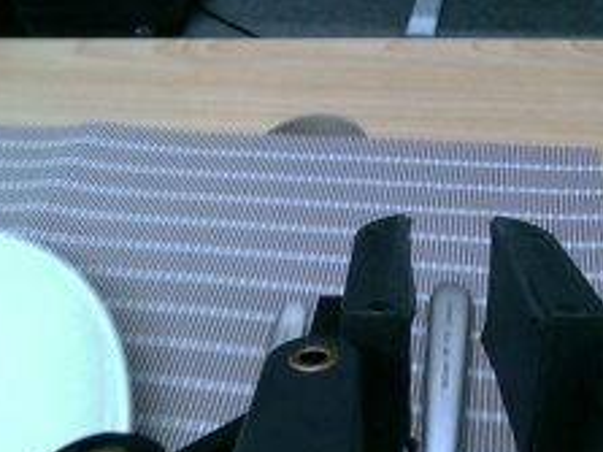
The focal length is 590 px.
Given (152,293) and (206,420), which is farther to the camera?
(152,293)

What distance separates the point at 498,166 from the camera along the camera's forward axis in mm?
222

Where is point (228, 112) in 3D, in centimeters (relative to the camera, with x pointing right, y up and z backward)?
(-3.2, 5.2, -27.7)

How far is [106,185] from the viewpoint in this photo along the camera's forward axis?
0.845 ft

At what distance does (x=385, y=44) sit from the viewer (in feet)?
0.957

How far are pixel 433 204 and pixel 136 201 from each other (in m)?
0.118

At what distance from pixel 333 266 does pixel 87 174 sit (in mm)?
121

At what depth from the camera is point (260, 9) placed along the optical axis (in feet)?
5.273

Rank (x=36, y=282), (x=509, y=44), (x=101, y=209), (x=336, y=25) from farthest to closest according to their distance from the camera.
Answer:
(x=336, y=25) > (x=509, y=44) > (x=101, y=209) > (x=36, y=282)

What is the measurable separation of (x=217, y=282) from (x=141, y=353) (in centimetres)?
3.3

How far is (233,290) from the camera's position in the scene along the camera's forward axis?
0.208 meters

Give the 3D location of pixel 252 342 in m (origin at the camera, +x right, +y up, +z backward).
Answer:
(-0.015, -0.037, -0.193)

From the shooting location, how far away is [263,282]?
0.208 m

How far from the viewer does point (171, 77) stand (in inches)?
12.01

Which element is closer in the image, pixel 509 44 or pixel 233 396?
pixel 233 396

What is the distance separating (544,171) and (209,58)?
0.180m

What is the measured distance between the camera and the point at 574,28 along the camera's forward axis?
51.04 inches
